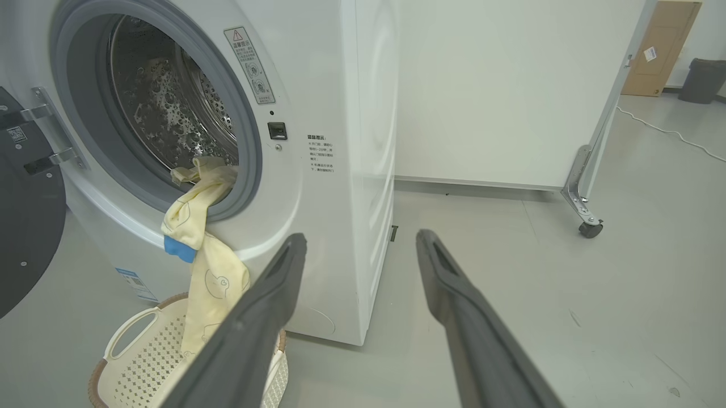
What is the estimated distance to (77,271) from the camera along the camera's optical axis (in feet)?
2.705

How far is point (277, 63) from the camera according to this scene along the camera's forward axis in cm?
29.1

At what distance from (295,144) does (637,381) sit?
775 millimetres

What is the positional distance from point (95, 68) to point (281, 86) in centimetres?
35.6

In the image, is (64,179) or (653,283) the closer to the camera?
(64,179)

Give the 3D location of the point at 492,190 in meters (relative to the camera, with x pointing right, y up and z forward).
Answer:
(0.504, 0.053, 1.092)

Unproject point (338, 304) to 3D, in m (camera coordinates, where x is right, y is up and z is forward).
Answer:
(-0.044, -0.181, 0.506)

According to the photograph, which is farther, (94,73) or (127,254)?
(127,254)

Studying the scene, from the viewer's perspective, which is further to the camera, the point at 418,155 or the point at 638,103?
the point at 638,103

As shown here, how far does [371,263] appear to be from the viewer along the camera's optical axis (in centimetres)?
58.3

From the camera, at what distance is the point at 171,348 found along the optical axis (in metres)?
0.566

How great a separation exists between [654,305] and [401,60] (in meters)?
0.915

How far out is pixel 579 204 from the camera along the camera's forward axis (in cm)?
92.2

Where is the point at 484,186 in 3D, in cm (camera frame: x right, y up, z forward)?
(48.0, 7.0, 111.4)

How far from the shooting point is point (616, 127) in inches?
61.27

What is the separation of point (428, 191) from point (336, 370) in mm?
722

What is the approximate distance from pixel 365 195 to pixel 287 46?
232 millimetres

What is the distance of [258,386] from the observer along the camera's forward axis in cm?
6.3

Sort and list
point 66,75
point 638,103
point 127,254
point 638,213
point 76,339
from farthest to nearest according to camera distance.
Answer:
point 638,103, point 638,213, point 76,339, point 127,254, point 66,75

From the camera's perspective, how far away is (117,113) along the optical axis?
480 mm

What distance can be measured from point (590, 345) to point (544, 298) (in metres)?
0.130

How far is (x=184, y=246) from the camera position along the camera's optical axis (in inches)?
18.55

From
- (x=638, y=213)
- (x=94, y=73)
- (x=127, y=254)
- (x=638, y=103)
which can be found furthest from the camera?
(x=638, y=103)
